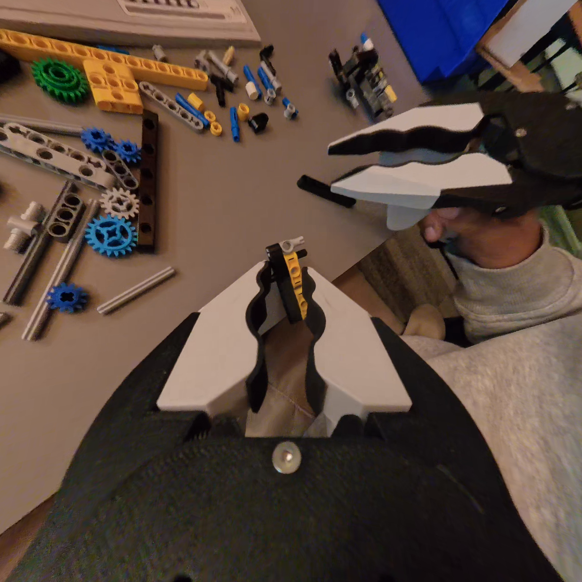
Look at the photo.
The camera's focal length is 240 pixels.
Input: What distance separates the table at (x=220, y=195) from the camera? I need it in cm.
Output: 16.3 centimeters
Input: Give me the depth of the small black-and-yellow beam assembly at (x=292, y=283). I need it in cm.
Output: 15.2 centimeters
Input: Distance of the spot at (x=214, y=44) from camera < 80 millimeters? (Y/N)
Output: N
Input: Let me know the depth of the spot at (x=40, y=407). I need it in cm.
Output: 10.4 centimeters
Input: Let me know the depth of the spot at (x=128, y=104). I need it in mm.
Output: 139 millimeters
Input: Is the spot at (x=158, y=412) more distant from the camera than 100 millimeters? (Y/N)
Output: N
